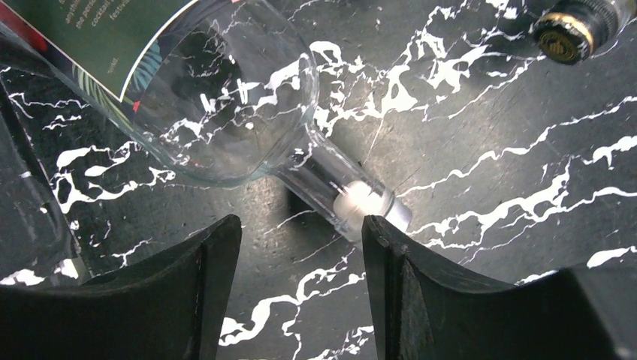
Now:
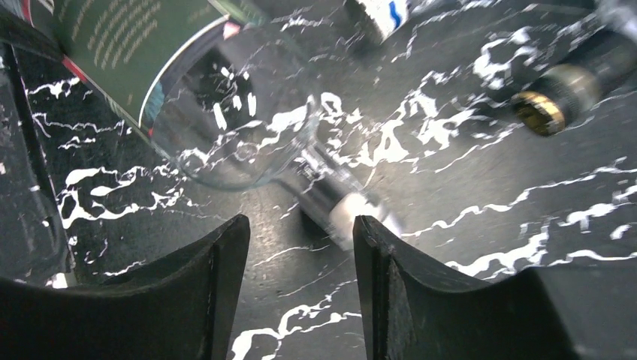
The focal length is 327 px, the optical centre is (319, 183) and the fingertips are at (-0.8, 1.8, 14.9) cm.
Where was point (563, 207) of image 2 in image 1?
[586, 144]
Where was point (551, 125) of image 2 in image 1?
[582, 48]
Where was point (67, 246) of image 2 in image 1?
[70, 231]
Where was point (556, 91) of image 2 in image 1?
[590, 5]
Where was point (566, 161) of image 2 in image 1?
[589, 93]
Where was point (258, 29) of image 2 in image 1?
out of view
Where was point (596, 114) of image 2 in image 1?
[620, 39]
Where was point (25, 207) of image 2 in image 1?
[20, 195]
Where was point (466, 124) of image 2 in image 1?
[478, 62]
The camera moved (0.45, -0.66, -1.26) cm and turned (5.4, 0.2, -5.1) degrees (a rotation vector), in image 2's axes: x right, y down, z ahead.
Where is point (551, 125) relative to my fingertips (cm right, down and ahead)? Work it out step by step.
Same point in image 1: (582, 48)
Lens distortion: small
Without the rotation = (582, 48) rotated by (-5.4, -0.2, 5.1) degrees = (582, 106)
Parallax in x = 582 - 551 = 31 px
Pixels from centre = 582 - 319 = 263 px
Depth = (focal length * move right - pixels from centre * move ahead) / parallax = (327 * 0.45 - 263 * (-1.26)) / 31 = (147.15 - (-331.38)) / 31 = 478.53 / 31 = 15.4 cm
Right of the camera ~ 11.1 cm
Down from the camera ~ -2.8 cm
From the fingertips = (right, down, depth) - fingertips = (11.1, -2.8, 15.4) - (-0.8, 1.8, 14.9) = (11.9, -4.6, 0.5) cm
Is that point where the fingertips would close? no
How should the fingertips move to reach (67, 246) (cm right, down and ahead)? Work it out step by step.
Same point in image 1: (70, 231)
Lens distortion: small
Without the rotation = (70, 231) rotated by (-5.4, -0.2, 5.1) degrees = (60, 240)
Parallax in x = 60 - 67 = -7 px, too small to triangulate
Depth by eye ~ 23.7 cm
Right of the camera ~ -18.5 cm
Down from the camera ~ 4.6 cm
From the fingertips = (right, down, depth) - fingertips = (-18.5, 4.6, 23.7) - (-0.8, 1.8, 14.9) = (-17.7, 2.8, 8.8) cm
Is that point where the fingertips would close? no
